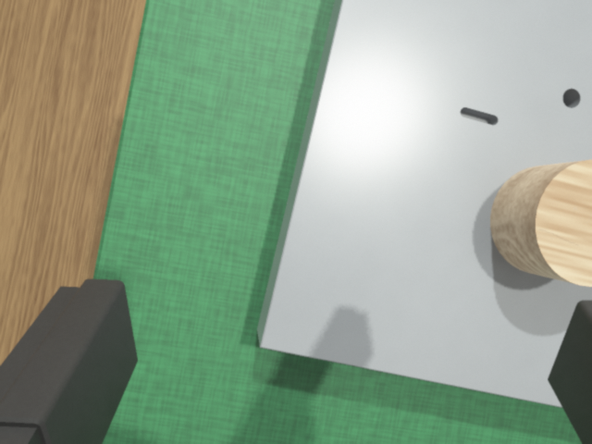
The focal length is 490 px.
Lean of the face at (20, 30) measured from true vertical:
90 deg
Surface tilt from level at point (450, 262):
0 deg
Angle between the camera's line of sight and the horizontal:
83 deg
